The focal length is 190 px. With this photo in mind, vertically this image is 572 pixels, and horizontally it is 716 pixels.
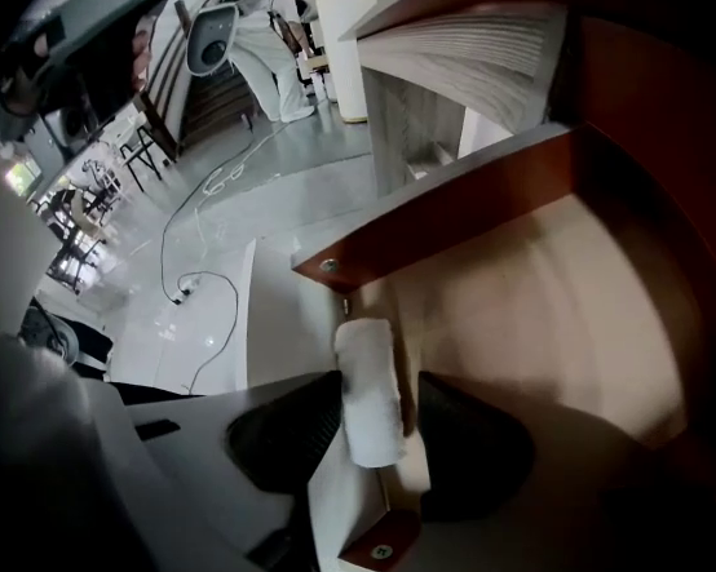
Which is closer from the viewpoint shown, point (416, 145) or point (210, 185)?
point (416, 145)

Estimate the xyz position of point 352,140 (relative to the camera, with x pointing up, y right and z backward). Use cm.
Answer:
(71.5, -4.4, -82.2)

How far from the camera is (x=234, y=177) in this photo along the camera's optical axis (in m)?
0.856

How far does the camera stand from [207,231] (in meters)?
0.845

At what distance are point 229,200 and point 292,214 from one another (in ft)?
0.981

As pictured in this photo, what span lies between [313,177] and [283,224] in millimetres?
290

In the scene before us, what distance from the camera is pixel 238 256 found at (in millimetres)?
889

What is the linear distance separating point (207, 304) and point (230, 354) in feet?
0.969

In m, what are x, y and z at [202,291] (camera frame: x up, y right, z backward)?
(-0.030, -0.734, -0.806)

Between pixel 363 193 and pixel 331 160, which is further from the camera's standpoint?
pixel 363 193

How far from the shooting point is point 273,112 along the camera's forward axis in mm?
1230

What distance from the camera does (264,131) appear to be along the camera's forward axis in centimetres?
120.9

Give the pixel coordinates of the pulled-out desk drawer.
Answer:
[544, 297]

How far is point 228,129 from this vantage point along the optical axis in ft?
5.292

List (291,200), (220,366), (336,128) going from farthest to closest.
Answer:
1. (336,128)
2. (291,200)
3. (220,366)

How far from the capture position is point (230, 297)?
2.491 ft

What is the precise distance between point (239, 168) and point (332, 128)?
0.573 m

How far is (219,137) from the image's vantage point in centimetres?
151.6
